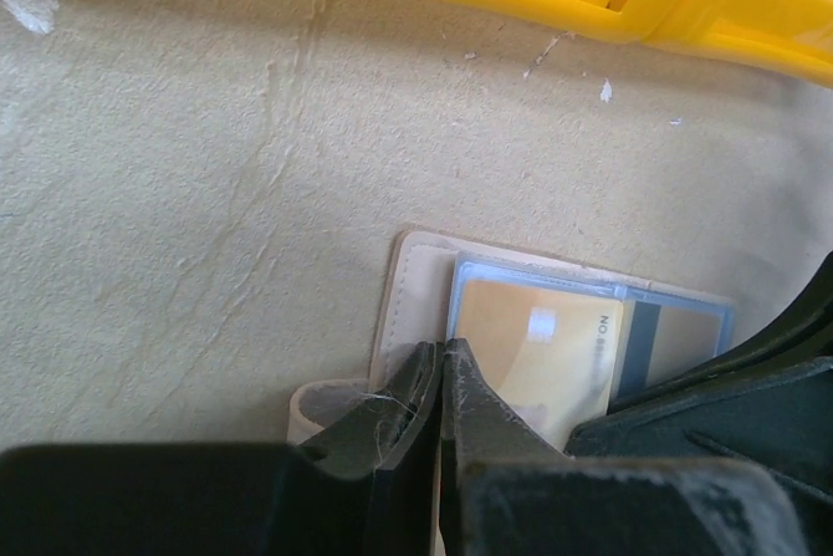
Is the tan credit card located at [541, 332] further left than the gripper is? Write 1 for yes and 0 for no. 0
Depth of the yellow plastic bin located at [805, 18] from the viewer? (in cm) Depth: 16cm.
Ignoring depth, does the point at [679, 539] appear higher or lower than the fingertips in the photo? In the photo, the point at [679, 539] appears lower than the fingertips.
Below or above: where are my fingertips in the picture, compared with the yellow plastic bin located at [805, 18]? The fingertips appear below the yellow plastic bin located at [805, 18] in the picture.
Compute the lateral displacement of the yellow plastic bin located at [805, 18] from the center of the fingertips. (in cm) Roughly 11cm to the right for the yellow plastic bin located at [805, 18].
